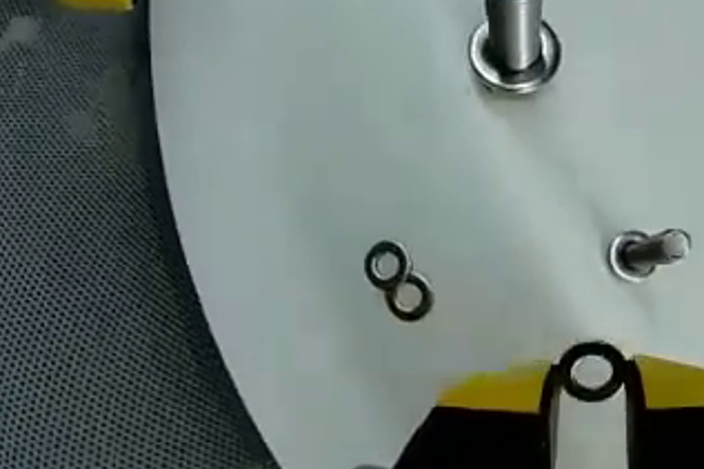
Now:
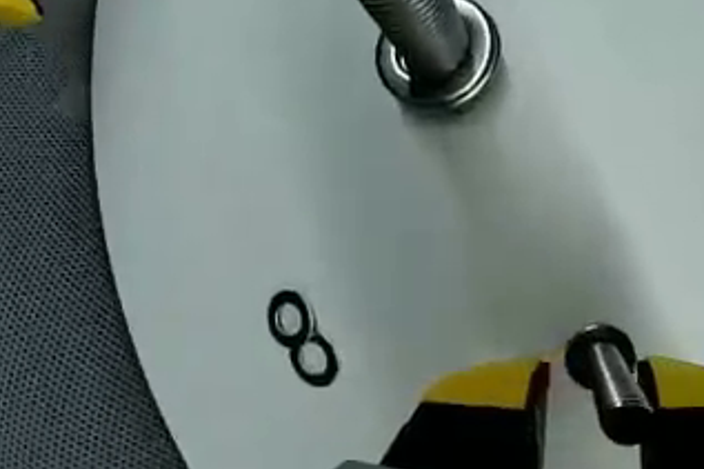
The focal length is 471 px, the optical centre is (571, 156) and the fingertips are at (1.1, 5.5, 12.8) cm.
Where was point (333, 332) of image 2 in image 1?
[427, 272]
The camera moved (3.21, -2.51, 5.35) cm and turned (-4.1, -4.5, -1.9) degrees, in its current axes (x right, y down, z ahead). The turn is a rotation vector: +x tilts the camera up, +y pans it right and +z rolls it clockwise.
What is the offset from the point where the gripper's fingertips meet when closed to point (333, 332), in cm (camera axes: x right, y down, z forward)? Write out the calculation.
Same point in image 1: (427, 272)
Lens distortion: too large to triangulate
Depth by eye ≈ 12.9 cm
Right of the camera ≈ -7.6 cm
Down from the camera ≈ 5.7 cm
Offset = (right, down, depth) − fingertips = (-7.6, 5.7, 12.9) − (1.1, 5.5, 12.8) = (-8.7, 0.2, 0.1) cm
Would the fingertips close on that exact spot? no
